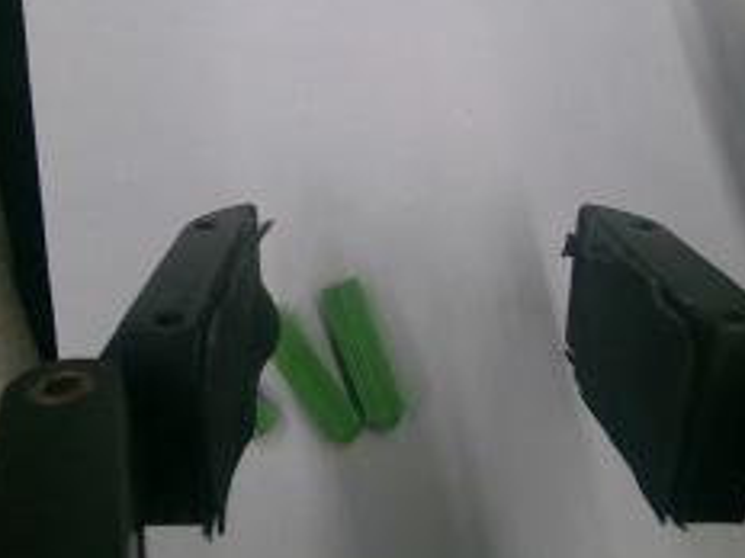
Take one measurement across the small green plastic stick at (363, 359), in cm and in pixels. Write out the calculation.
True span ≈ 2.5 cm
Edges: (338, 283), (386, 426)
Span in pixels = √((386 − 338)² + (426 − 283)²) = 151 px
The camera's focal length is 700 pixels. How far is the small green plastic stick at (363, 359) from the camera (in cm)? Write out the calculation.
Distance = focal length × true span / span in pixels = 700 × 2.5 / 151 = 11.6 cm
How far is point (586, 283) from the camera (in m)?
0.090
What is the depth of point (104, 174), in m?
0.134
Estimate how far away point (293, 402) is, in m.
0.122
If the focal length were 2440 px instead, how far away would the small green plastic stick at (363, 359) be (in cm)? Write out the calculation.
Distance = focal length × true span / span in pixels = 2440 × 2.5 / 151 = 40.4 cm
